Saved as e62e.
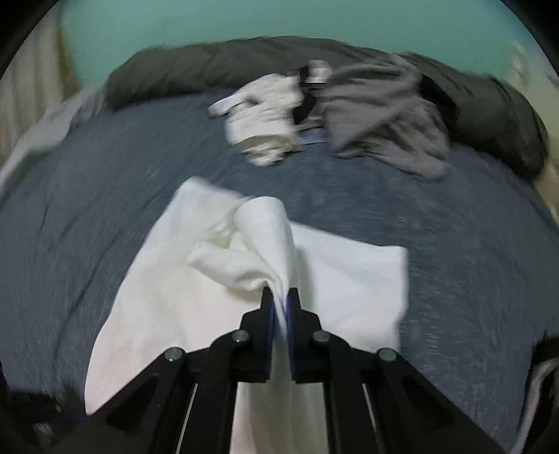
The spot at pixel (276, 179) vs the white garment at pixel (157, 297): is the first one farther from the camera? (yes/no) Yes.
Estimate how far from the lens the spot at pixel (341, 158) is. 0.293 m.
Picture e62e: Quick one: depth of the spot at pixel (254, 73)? 0.442 m.
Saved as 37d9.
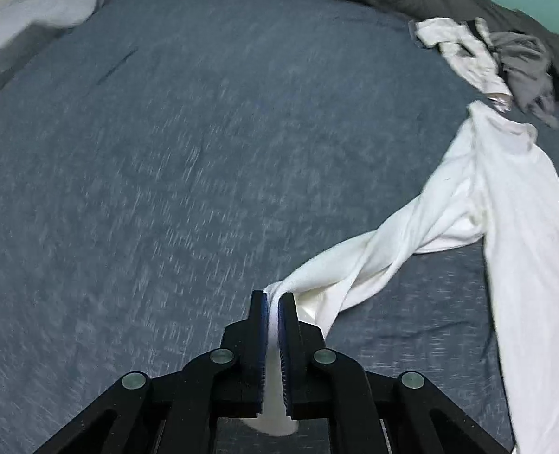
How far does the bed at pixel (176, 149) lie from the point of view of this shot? 0.291 m.
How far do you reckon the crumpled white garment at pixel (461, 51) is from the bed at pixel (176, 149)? 0.695 m.
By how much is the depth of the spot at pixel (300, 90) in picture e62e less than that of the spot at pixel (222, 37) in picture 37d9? 0.109 m.
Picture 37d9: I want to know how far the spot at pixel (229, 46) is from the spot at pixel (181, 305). 0.430 m.
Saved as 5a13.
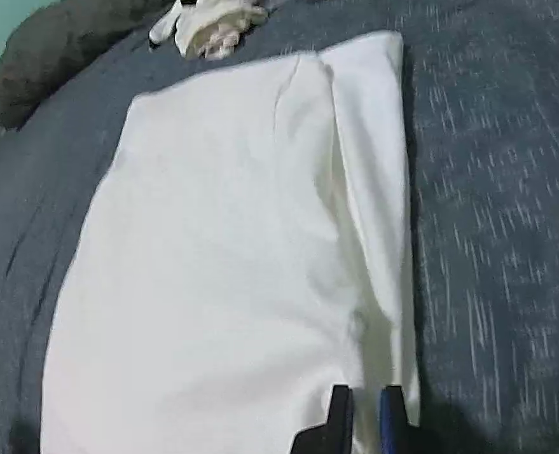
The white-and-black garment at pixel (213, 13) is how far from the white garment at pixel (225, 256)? 0.356 m.
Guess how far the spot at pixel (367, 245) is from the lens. 0.166 m.
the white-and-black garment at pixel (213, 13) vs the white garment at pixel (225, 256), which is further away The white-and-black garment.
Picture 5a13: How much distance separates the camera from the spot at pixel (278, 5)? 0.440 m.
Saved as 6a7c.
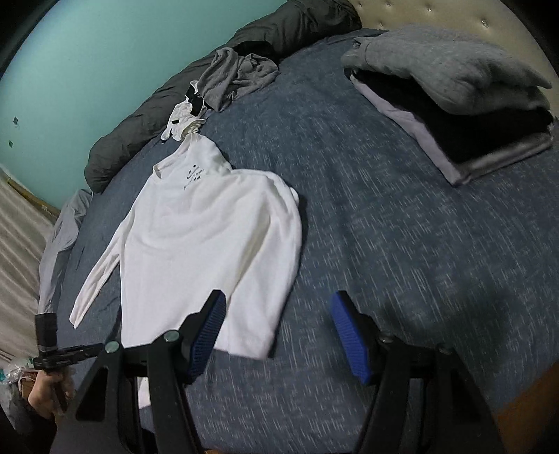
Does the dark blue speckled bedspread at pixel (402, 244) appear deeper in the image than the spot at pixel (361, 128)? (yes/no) No.
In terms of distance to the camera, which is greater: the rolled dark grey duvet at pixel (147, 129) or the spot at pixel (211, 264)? The rolled dark grey duvet at pixel (147, 129).
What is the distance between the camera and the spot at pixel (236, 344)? 0.194 m.
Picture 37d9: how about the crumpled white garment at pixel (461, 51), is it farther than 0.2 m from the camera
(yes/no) Yes.
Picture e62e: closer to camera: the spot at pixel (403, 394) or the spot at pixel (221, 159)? The spot at pixel (403, 394).
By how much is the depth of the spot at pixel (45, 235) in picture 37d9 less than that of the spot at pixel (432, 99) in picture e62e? 0.076 m.
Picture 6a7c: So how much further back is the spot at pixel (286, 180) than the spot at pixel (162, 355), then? 0.251 m.
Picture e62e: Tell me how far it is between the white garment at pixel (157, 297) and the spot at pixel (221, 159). 0.219 m.
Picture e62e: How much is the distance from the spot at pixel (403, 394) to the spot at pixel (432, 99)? 0.519 m.
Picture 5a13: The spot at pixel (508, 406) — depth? 0.113 m.
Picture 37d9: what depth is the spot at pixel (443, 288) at 0.260 m.
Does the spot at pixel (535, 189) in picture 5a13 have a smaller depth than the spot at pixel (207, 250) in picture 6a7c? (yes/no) Yes.
